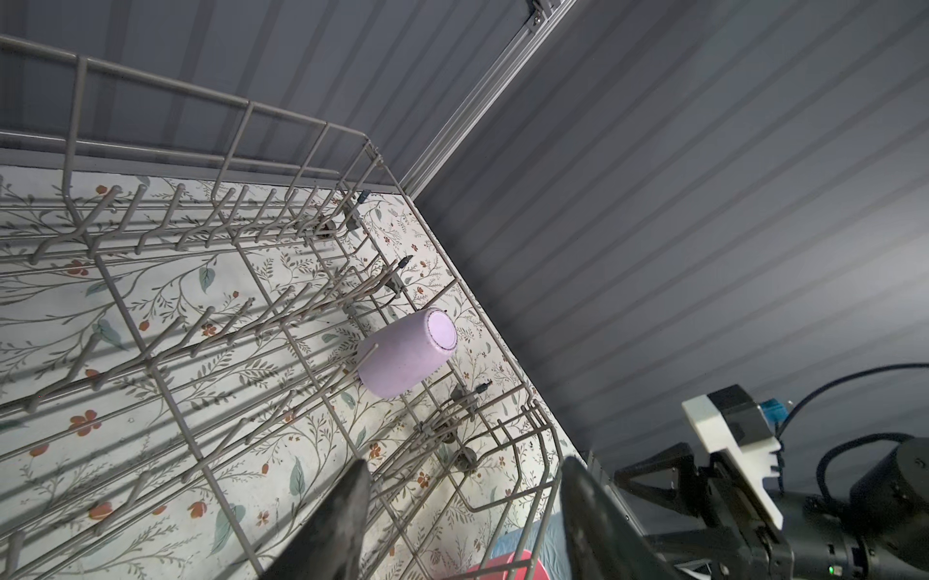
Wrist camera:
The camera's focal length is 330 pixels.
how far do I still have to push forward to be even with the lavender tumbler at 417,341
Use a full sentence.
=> The approach-axis offset between the TCP and the lavender tumbler at 417,341 is 21.7 cm.
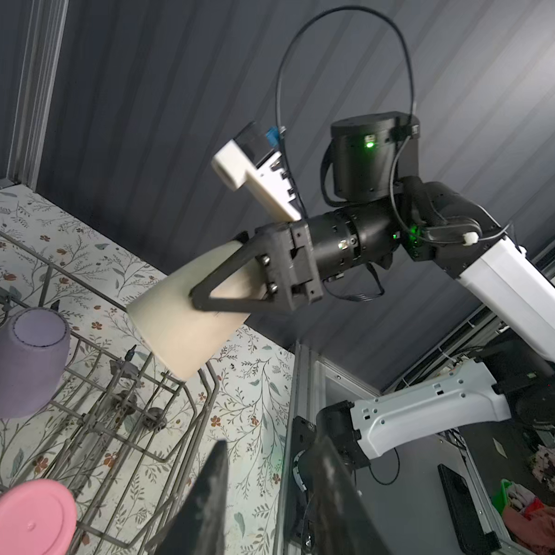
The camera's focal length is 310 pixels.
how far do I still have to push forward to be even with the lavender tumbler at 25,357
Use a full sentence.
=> The approach-axis offset between the TCP and the lavender tumbler at 25,357 is 17.3 cm.
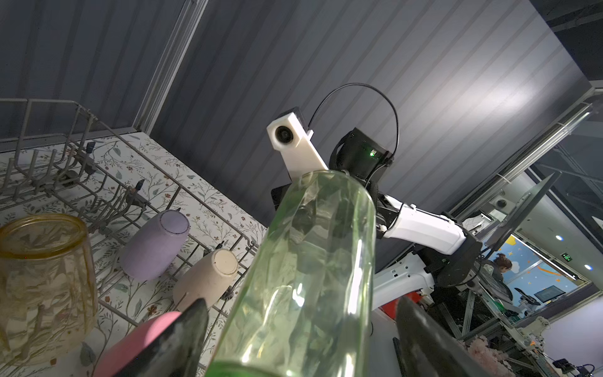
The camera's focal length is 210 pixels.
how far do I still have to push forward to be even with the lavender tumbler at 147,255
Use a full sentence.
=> The approach-axis offset between the TCP and the lavender tumbler at 147,255 is 19.6 cm.
